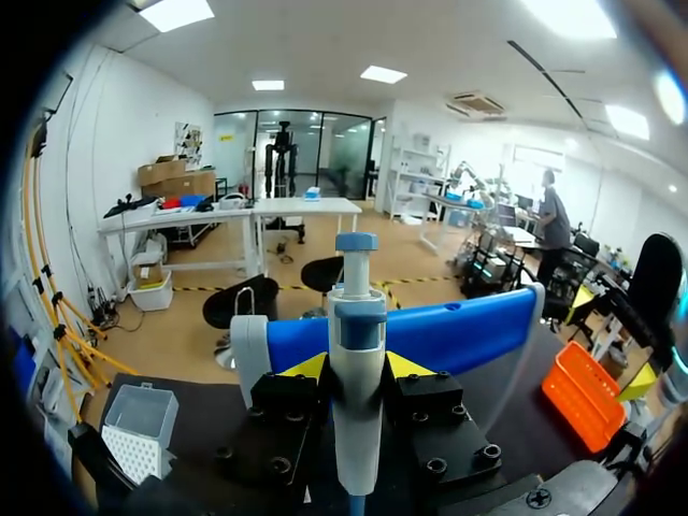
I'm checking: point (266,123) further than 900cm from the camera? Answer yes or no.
No.
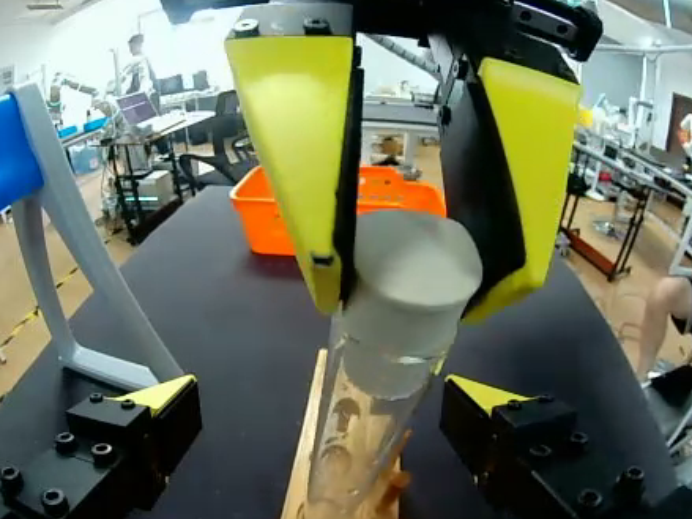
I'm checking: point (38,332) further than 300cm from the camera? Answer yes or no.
No.
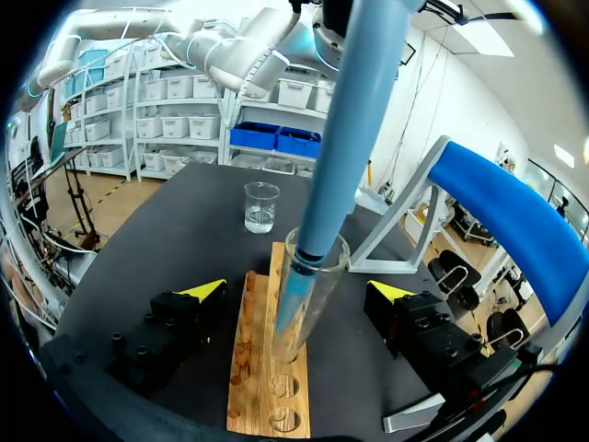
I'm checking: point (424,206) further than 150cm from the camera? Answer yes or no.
Yes.
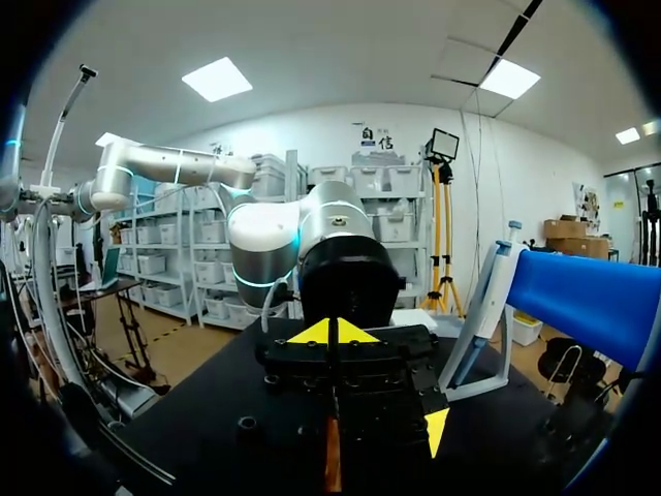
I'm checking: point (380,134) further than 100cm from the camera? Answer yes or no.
Yes.
